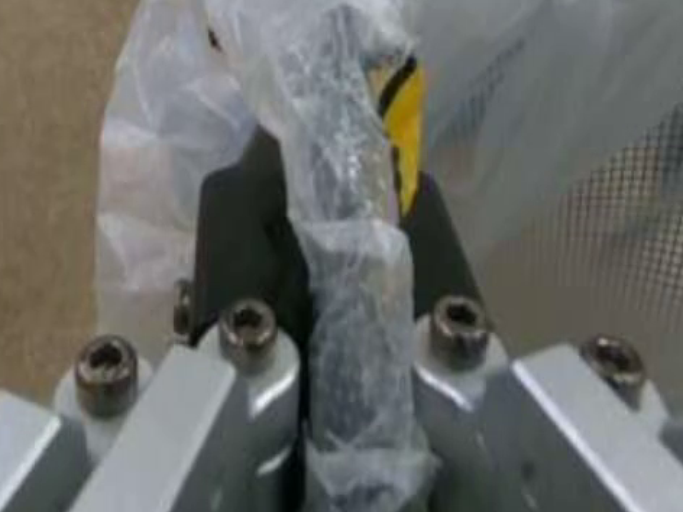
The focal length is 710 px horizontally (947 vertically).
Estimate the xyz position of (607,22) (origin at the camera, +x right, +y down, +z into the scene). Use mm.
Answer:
(63, -43, 174)

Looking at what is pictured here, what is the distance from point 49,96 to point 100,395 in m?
0.424

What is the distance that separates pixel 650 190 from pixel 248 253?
161 mm

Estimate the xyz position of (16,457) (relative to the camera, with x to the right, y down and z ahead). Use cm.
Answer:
(-3.6, 1.7, 7.5)

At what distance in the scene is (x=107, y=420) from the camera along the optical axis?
8.8cm

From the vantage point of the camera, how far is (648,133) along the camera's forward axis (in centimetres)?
21.7

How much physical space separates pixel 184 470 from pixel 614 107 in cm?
16.3

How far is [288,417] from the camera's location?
9.4cm

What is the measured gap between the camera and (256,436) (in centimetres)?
9.1

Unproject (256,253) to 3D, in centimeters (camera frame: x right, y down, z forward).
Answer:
(-1.3, 0.0, 10.9)

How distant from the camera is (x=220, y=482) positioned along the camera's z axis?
0.273 ft

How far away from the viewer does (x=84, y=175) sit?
0.451m

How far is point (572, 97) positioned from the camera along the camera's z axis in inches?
7.42

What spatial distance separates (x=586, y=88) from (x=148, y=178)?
0.116m

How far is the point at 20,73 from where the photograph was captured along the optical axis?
462 mm

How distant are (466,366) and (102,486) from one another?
0.162 feet

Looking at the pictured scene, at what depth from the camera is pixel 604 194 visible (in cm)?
23.2
